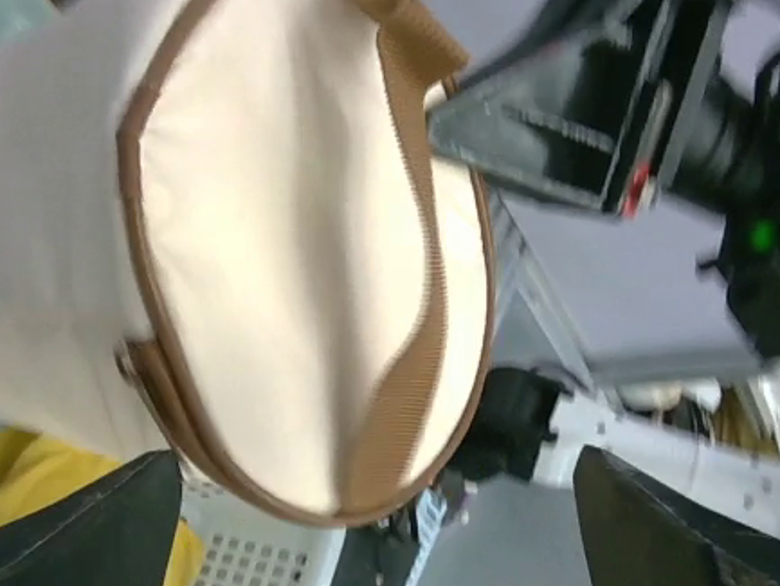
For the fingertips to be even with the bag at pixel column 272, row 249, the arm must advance 0.062 metres.
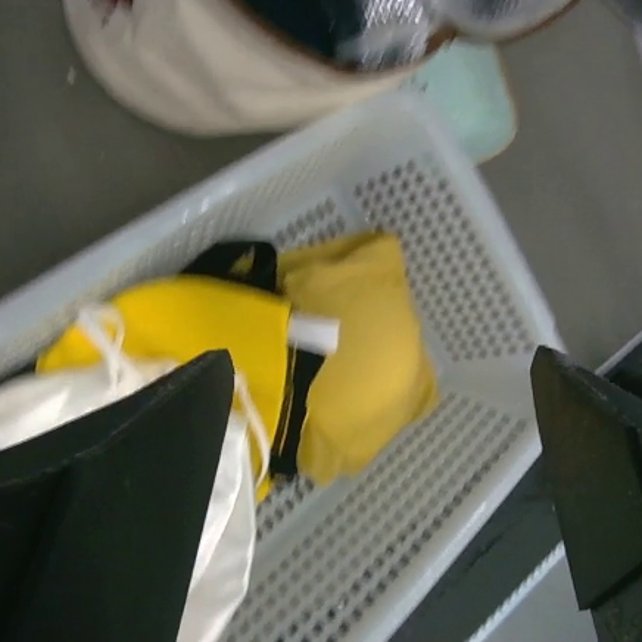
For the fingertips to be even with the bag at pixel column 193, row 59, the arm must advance 0.183 metres.
